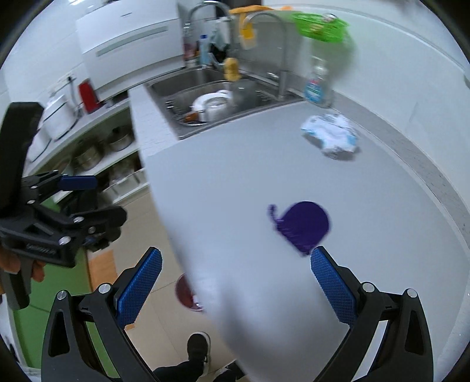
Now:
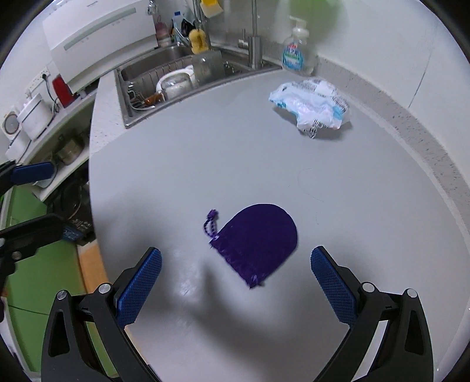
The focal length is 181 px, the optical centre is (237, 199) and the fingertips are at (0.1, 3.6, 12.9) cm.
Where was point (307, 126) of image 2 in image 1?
[330, 150]
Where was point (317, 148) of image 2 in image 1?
[337, 166]
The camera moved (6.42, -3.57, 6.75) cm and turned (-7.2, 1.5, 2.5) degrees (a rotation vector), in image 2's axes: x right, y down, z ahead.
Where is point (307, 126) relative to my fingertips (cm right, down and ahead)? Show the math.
Match in image 1: (330, 150)
Lens distortion: too large to triangulate
Depth by eye ~ 21.2 cm
Right of the camera ~ 9.2 cm
Down from the camera ~ -9.6 cm
Offset = (right, down, depth) - fingertips = (9.2, -9.6, 21.2) - (0.1, 3.6, 12.9) = (9.1, -13.2, 8.3) cm
Would the fingertips close on that exact spot? no
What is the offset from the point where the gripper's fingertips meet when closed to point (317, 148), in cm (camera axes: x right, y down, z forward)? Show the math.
Match in image 1: (337, 166)
Lens distortion: too large to triangulate
Depth by eye ~ 21.9 cm
Right of the camera ~ 10.8 cm
Down from the camera ~ -6.8 cm
Offset = (right, down, depth) - fingertips = (10.8, -6.8, 21.9) - (0.1, 3.6, 12.9) = (10.7, -10.4, 9.0) cm
Would the fingertips close on that exact spot? no
